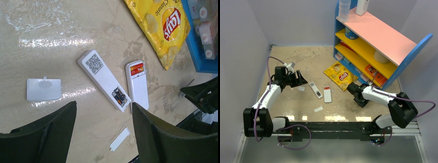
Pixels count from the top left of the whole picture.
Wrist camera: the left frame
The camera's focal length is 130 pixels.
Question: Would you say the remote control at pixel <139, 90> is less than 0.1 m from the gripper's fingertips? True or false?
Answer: False.

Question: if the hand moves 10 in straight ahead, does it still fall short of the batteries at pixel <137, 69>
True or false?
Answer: False.

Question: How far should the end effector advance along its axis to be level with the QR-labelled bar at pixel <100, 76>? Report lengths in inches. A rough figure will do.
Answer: Along where the gripper points, the separation between its tips and the QR-labelled bar at pixel <100, 76> is 4 in.

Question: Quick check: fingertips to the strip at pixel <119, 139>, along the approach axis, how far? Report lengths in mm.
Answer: The fingertips would draw level with the strip at pixel <119, 139> after a forward move of 32 mm.

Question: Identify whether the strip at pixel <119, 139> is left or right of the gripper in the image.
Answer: From the hand's current position, the strip at pixel <119, 139> is to the right.

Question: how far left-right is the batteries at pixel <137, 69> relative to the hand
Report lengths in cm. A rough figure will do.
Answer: Laterally, the batteries at pixel <137, 69> lies away from the gripper tips by 7 cm to the right.

